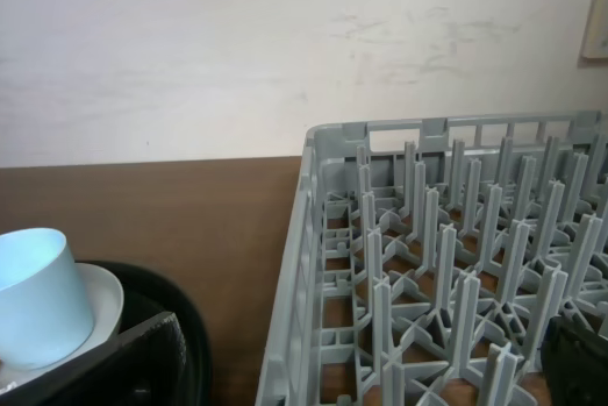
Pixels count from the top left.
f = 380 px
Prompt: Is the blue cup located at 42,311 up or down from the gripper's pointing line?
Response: Down.

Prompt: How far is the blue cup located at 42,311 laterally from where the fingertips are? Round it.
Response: Left by 9 inches.

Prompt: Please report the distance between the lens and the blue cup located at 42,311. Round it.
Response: About 10 inches.

